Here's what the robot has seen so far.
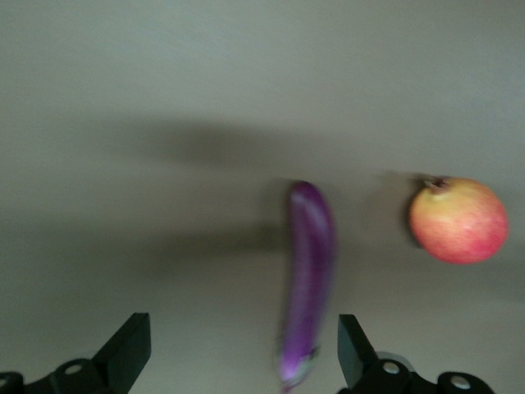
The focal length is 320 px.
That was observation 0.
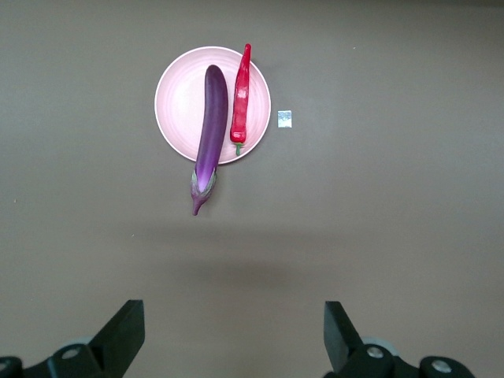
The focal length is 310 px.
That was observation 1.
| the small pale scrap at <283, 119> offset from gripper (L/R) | right: 6.2 cm |
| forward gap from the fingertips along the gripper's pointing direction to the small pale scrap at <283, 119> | 40.0 cm |
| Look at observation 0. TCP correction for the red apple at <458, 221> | right: 17.8 cm, up: 3.5 cm |
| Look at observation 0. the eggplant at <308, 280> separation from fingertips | 13.8 cm |
